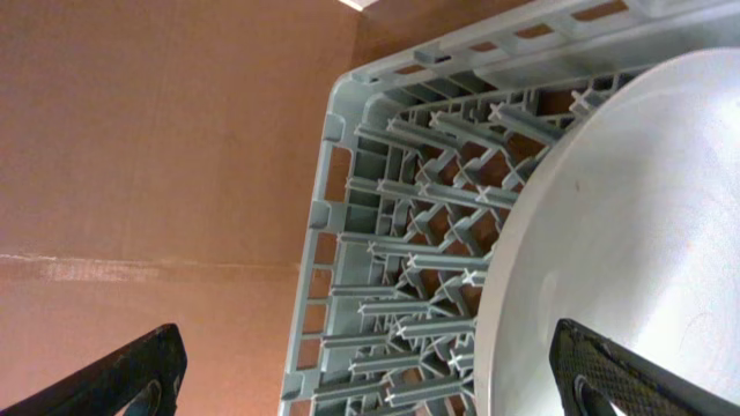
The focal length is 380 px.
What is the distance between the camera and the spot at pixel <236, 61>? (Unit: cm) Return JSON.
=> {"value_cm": 50.0}
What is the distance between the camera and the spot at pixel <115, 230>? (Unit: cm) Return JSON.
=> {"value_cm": 44.3}
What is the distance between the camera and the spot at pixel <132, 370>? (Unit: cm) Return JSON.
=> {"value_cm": 7.5}
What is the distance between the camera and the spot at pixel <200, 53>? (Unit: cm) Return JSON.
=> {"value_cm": 47.7}
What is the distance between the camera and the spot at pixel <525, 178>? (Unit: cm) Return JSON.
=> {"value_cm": 29.6}
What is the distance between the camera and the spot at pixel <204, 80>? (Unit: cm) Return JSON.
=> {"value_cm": 48.1}
